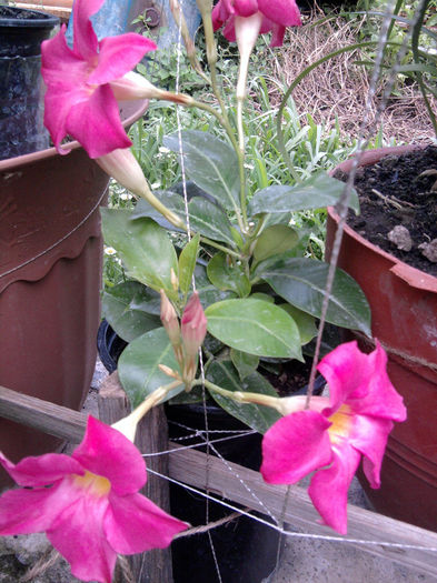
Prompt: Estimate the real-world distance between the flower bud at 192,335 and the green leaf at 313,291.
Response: 0.171 m

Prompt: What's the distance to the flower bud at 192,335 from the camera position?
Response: 0.512 m

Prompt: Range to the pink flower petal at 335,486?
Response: 0.484 m

